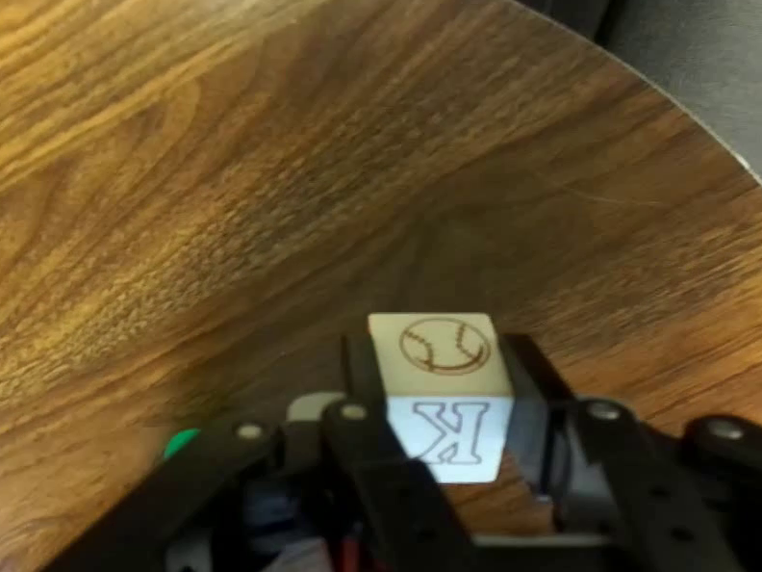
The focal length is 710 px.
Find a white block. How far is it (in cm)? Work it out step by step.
Pixel: (436, 349)
Endpoints: (431, 314), (466, 481)
Apparent span = sqrt((466 - 431)^2 + (481 - 314)^2) = 171 px
Physical span ≈ 4.0 cm
Depth = focal length * physical span / apparent span = 710 * 4.0 / 171 = 16.6 cm
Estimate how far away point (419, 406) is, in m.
0.152
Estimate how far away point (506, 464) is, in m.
0.325
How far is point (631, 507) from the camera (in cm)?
9.3
